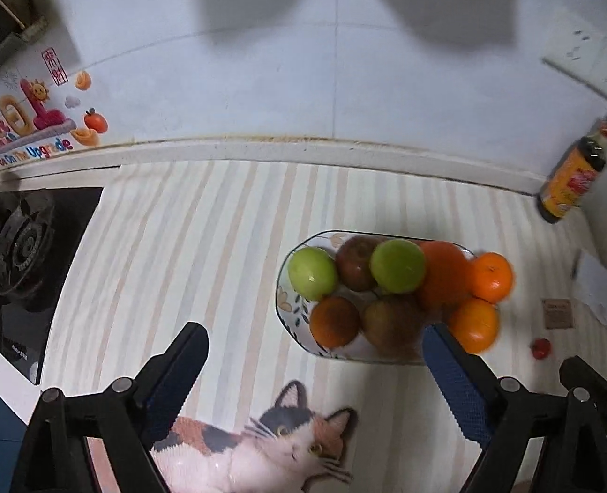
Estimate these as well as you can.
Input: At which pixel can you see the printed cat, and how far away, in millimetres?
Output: (273, 450), 261 mm
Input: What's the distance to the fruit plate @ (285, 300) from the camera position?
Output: 323 mm
